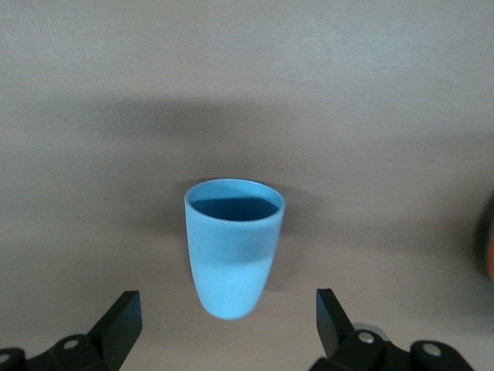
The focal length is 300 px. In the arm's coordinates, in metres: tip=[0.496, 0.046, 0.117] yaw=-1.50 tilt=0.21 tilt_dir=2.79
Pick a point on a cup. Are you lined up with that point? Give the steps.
Cup: pixel (233, 248)
Spot straight below the gripper: (240, 242)
Error right in the image ~ -0.005 m
Error up in the image ~ -0.005 m
Image right, in the arm's axes = (cos(yaw), sin(yaw)) = (cos(-1.50), sin(-1.50)) = (0.071, -0.997)
Image up, in the arm's axes = (-sin(yaw), cos(yaw)) = (0.997, 0.071)
Move = error right * image right + error up * image up = -0.005 * (0.071, -0.997) + (-0.005) * (0.997, 0.071) = (-0.005, 0.005) m
New position = tip + move = (0.496, 0.046) + (-0.005, 0.005) = (0.491, 0.051) m
Distance to move = sqrt((-0.005)**2 + 0.005**2) = 0.007 m
Lined up (within 0.02 m)? 0.007 < 0.02, so yes
